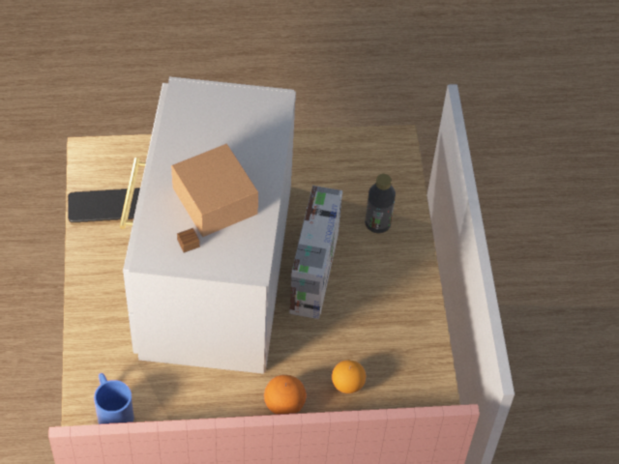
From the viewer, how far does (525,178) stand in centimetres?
390.4

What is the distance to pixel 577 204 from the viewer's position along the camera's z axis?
3.86 metres

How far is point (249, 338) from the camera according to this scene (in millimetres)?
2558

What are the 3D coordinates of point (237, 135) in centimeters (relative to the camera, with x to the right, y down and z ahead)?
(-13.3, -17.8, 259.5)

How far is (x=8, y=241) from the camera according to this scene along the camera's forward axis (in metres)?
3.71

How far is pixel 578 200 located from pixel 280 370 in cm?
148.5

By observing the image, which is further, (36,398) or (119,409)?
(36,398)

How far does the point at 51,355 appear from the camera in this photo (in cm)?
352.3

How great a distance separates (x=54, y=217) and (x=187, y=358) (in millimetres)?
1242

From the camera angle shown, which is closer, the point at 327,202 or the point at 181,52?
the point at 327,202

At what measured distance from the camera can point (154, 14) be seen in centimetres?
419.7

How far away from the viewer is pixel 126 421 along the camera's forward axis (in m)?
2.56

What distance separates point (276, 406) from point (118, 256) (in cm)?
47.9

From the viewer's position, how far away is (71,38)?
4.13 meters

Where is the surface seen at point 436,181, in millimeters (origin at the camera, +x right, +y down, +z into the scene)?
(283, -113, 3124)

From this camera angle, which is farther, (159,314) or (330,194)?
(330,194)

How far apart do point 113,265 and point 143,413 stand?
33.6cm
